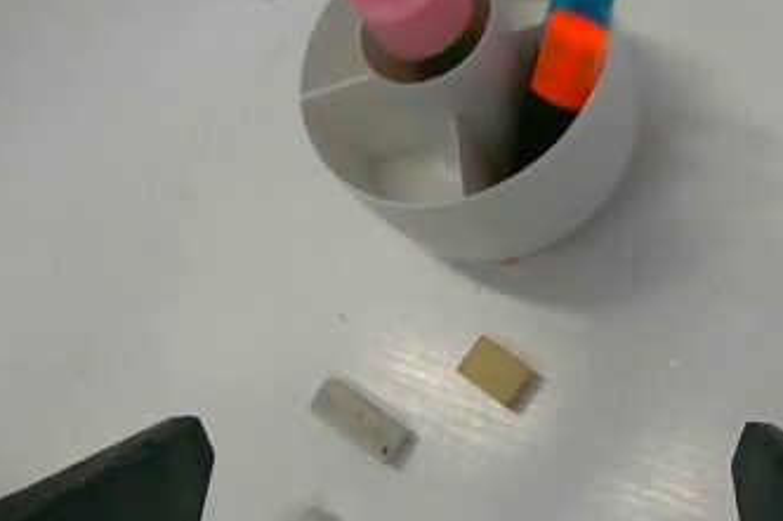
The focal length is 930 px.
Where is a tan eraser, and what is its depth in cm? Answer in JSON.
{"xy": [489, 366], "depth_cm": 44.9}
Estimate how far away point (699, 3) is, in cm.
47.8
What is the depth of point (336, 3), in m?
0.437
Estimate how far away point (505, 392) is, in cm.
44.3
